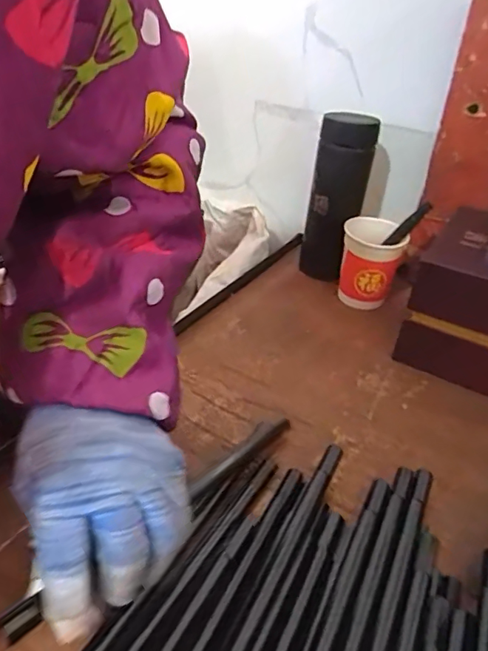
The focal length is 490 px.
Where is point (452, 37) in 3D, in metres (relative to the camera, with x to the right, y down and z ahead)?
(0.214, -0.295, 0.500)

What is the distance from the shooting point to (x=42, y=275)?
28.5 cm

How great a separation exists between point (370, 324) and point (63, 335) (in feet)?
1.143

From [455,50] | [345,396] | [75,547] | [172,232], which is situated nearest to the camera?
[75,547]

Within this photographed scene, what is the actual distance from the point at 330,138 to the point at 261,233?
0.160 m

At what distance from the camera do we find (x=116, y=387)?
263 millimetres

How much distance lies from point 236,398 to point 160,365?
0.465 feet

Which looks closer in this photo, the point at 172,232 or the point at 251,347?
the point at 172,232

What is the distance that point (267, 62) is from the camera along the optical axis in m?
0.640

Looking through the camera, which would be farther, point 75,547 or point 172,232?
point 172,232

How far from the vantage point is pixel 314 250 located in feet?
1.932

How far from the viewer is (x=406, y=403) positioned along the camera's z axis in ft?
1.421

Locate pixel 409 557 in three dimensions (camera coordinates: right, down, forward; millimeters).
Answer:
(99, 138, 290)

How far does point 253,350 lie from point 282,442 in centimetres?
12.0

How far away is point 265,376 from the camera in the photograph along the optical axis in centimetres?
44.8

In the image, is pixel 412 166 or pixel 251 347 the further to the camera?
pixel 412 166

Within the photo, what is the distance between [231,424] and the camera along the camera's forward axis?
0.398 meters

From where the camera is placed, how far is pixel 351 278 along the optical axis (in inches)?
21.67

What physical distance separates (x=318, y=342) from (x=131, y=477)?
1.021 ft

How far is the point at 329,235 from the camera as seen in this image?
565 mm

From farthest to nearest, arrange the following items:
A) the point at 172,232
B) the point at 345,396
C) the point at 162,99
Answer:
1. the point at 345,396
2. the point at 172,232
3. the point at 162,99

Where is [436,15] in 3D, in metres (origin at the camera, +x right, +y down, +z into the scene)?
(0.214, -0.344, 0.542)

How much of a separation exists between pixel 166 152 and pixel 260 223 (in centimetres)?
35.8
